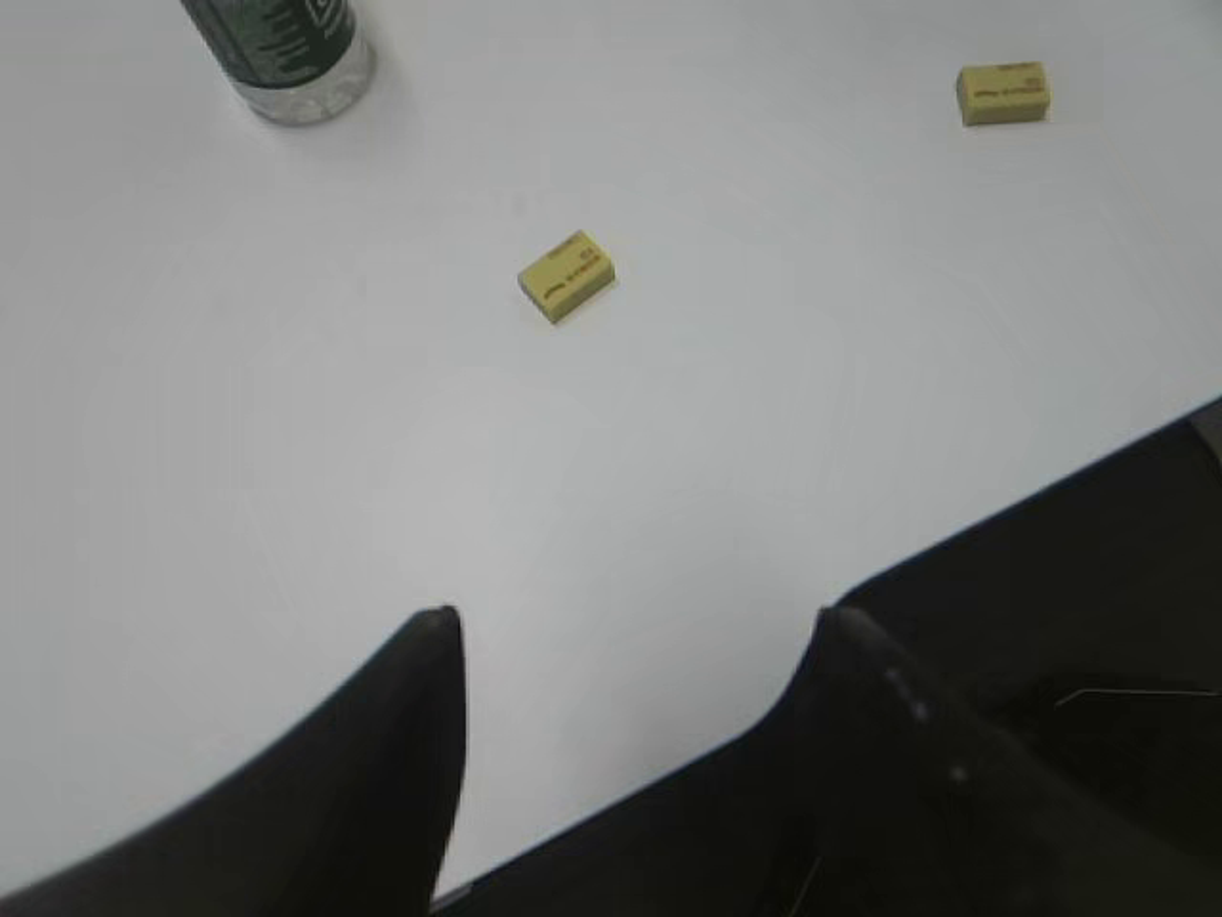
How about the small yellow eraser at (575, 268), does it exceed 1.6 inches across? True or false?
false
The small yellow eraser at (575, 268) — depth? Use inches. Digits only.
14.1
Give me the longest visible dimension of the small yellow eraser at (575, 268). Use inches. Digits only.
1.3
